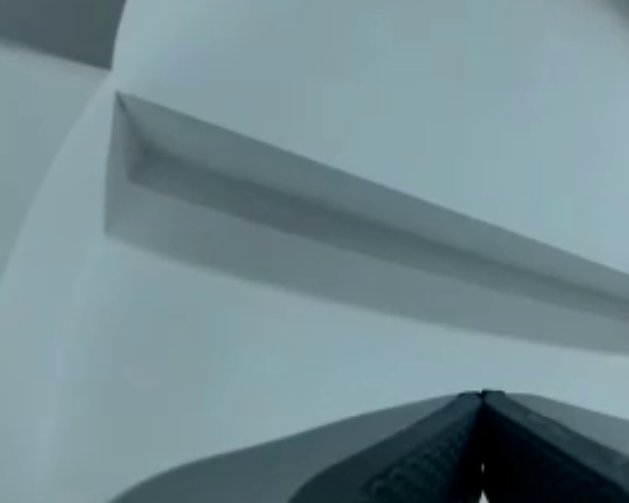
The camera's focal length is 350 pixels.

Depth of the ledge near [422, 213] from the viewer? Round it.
52 cm.
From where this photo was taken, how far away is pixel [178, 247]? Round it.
57 cm.
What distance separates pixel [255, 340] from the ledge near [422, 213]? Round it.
31 cm.
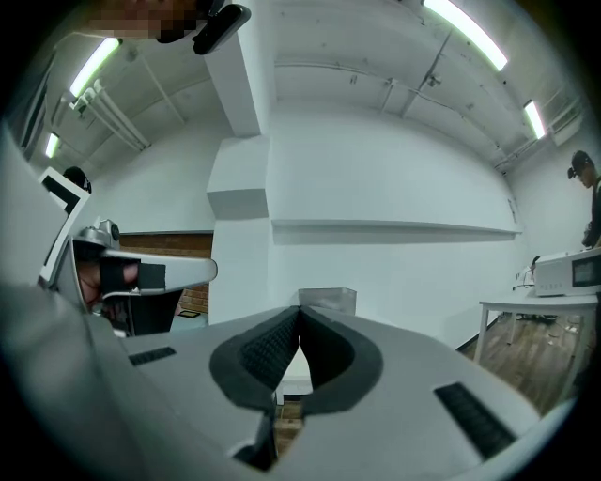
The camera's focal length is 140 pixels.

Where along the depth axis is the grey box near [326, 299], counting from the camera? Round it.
90 cm.
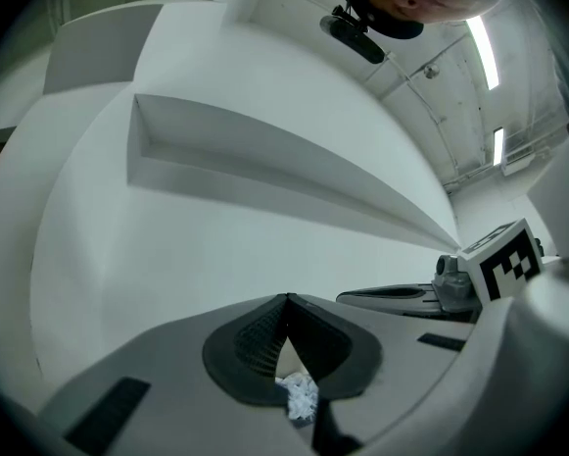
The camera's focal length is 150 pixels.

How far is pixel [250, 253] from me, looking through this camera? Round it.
36 cm.
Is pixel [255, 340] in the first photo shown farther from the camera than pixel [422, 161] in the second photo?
No.
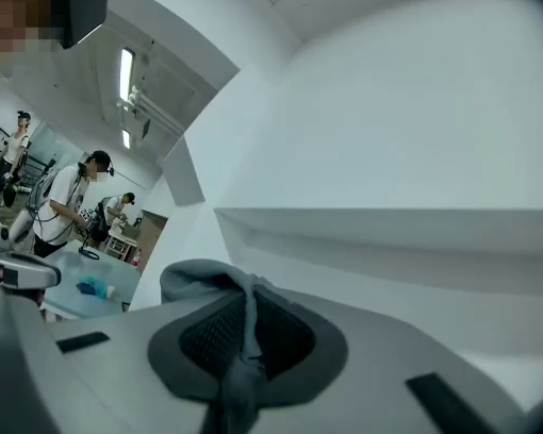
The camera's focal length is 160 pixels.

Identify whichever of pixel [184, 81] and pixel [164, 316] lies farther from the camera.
Pixel [184, 81].
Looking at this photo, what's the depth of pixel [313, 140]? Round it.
28 cm.
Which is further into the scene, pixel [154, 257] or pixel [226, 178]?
Pixel [154, 257].
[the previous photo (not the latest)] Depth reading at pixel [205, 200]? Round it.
34 cm.
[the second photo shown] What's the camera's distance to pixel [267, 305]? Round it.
78 cm.
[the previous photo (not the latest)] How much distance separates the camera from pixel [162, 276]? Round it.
26 cm.
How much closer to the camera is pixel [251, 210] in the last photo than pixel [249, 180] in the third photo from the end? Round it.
49 cm.
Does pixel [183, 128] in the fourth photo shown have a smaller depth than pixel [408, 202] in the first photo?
No.
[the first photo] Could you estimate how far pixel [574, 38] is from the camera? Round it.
70 cm.
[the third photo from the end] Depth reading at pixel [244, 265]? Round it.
83 cm.
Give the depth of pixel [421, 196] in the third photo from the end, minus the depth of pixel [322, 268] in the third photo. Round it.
56 cm.
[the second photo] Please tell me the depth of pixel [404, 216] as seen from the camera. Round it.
95 cm.
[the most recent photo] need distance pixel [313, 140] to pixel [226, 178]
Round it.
27 cm.
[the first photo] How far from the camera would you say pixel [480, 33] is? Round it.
61 cm.
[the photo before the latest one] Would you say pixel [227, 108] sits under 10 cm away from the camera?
No.
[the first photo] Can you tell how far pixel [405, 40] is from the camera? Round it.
56 cm.
